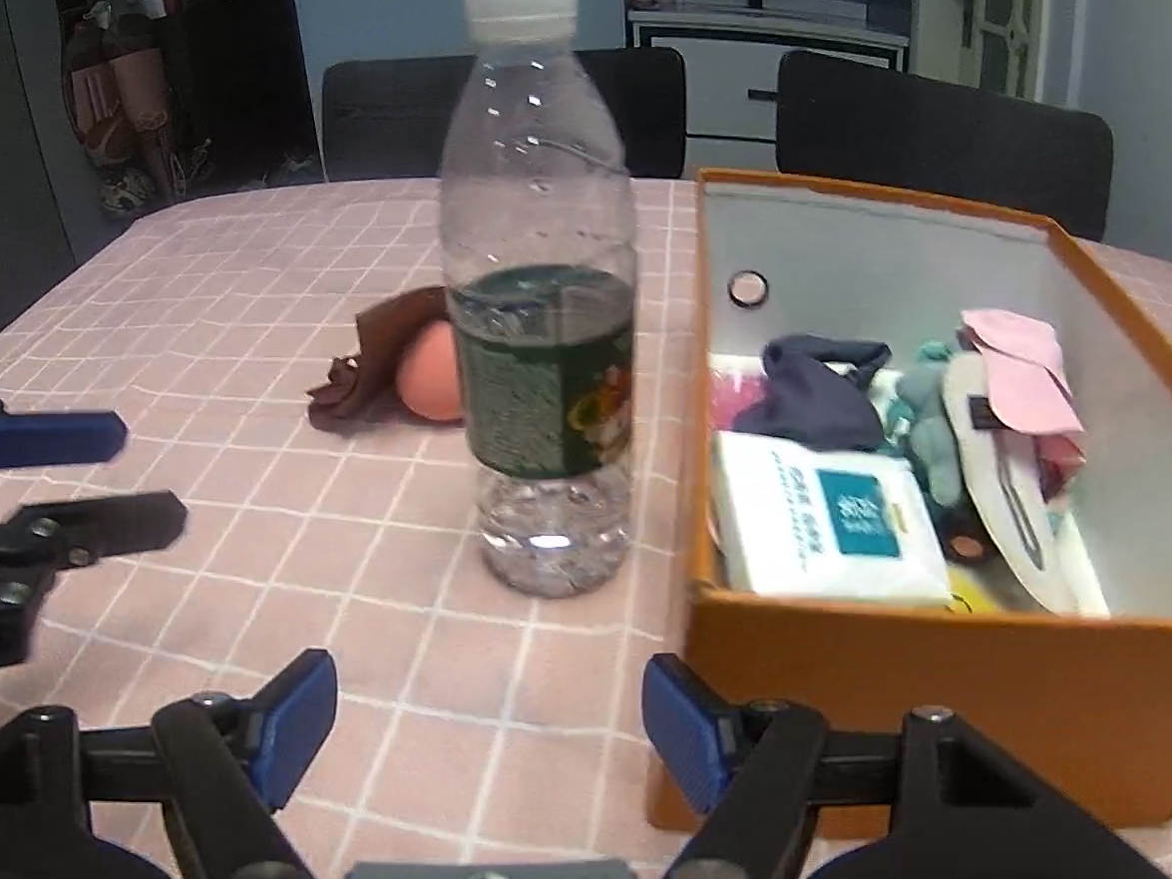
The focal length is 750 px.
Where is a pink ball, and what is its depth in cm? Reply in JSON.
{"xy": [428, 384], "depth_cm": 37.7}
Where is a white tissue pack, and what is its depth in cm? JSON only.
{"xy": [822, 525], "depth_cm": 26.0}
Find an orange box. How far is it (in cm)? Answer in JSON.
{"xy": [953, 673], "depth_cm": 14.5}
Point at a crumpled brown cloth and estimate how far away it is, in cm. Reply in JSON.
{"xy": [369, 374], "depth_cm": 38.1}
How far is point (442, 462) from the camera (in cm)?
37.7
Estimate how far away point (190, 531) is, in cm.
35.3
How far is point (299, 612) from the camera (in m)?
0.307
